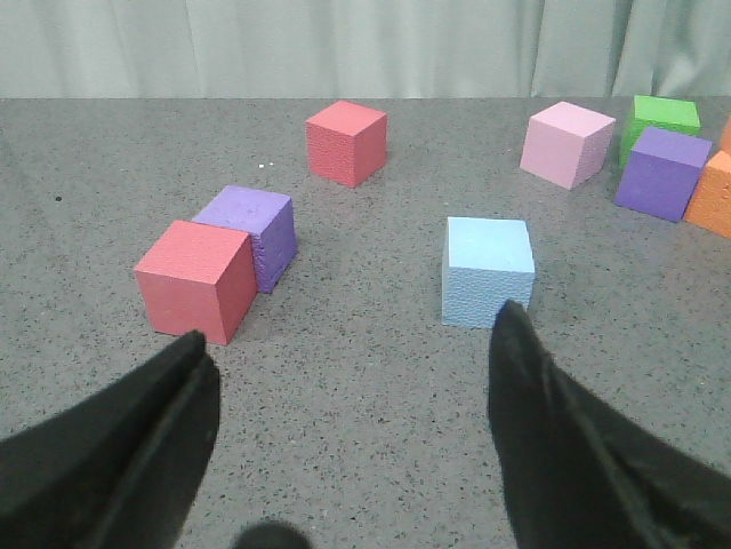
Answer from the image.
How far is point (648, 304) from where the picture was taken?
443 mm
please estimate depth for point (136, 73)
744 mm
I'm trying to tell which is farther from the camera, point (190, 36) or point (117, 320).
point (190, 36)
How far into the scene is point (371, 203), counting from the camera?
559 mm
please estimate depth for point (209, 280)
375 mm
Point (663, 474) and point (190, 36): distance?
756 mm
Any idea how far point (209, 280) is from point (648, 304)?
334 mm
